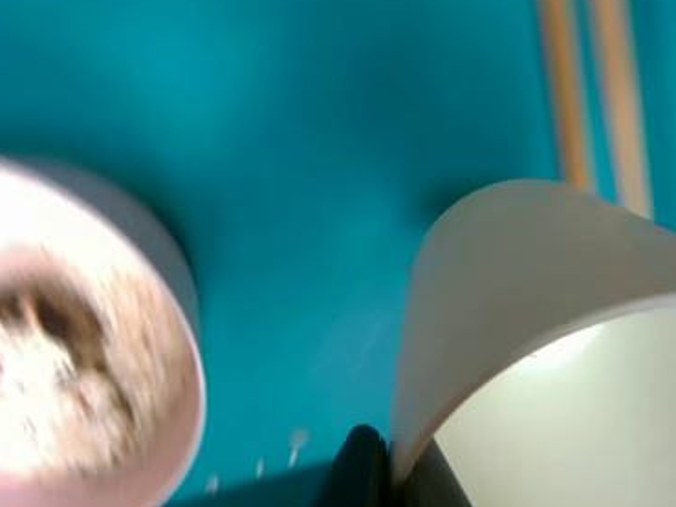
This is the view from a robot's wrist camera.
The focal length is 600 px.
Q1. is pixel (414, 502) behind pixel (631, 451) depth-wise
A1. No

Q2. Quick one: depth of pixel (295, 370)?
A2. About 202 millimeters from the camera.

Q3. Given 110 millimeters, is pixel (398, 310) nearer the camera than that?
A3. No

